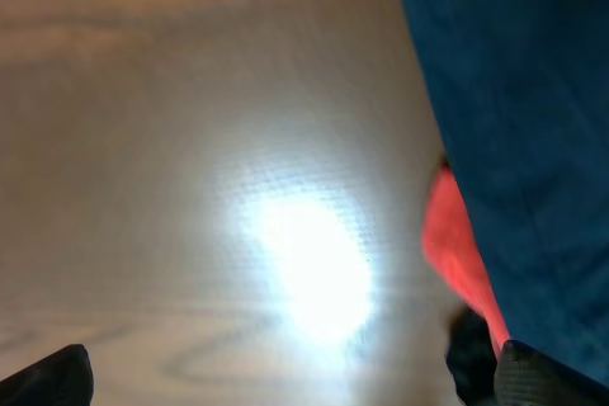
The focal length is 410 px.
Compute the lateral displacement of the navy cloth located at (575, 164) from the center of the fingertips. In inches, please. Roughly is fine. right: 5in
Could you estimate how far the navy cloth located at (575, 164) is from the camera? In inches, please. Roughly is fine. ~7in
